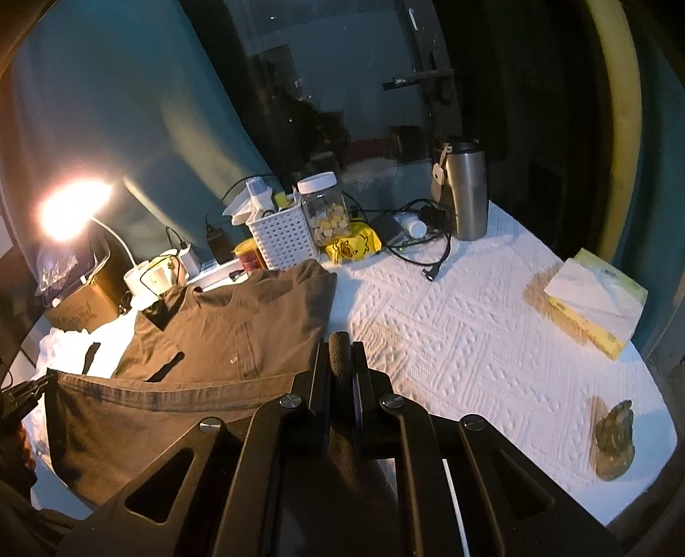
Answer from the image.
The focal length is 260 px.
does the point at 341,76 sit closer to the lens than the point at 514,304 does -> No.
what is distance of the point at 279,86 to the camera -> 40.9 centimeters.
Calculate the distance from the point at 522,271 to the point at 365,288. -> 23.6 centimeters.
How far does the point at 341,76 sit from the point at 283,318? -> 47.4 centimeters.
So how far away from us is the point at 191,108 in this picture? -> 32.3 centimeters.
